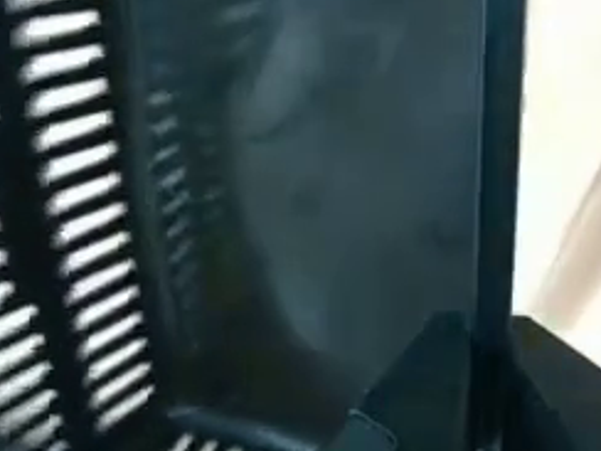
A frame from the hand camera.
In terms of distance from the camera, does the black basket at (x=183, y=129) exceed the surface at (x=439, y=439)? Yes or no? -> Yes
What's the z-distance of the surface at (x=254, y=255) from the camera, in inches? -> 7.3 inches
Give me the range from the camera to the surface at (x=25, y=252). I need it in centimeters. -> 16.9 centimeters
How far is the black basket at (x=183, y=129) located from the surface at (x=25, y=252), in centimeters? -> 4.1 centimeters
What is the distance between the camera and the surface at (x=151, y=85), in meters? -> 0.179 meters
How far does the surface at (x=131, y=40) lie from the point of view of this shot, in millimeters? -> 176 millimeters
